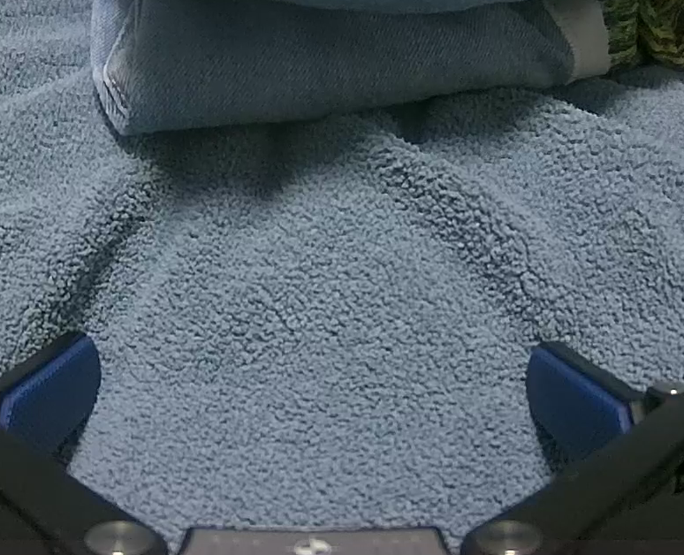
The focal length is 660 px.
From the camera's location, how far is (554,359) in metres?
0.123

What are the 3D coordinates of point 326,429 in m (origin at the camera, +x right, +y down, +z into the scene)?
(-0.003, 0.031, 0.133)

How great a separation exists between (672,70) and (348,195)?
14.5 cm

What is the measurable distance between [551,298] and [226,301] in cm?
7.7

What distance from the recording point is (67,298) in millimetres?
144

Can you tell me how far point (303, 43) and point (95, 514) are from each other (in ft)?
0.446

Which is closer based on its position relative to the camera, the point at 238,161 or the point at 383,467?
the point at 383,467

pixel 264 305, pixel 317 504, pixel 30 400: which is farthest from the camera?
pixel 264 305

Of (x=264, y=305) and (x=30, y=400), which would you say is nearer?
(x=30, y=400)

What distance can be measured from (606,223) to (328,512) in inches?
4.07

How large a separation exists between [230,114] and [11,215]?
65mm

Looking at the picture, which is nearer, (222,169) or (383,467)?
(383,467)

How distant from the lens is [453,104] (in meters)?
0.196

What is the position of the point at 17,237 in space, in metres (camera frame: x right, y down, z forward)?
(-0.080, -0.008, 0.149)

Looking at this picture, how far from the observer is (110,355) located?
0.461ft

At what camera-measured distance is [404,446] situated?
13.2cm

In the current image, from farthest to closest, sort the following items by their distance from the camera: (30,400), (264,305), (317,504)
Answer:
(264,305) → (317,504) → (30,400)

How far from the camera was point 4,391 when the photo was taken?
0.096m

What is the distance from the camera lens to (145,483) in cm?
12.2

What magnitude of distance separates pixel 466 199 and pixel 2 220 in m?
0.120

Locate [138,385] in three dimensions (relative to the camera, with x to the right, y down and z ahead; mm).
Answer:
(-44, 24, 137)

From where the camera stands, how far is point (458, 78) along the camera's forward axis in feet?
0.620

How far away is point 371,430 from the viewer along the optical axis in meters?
0.134
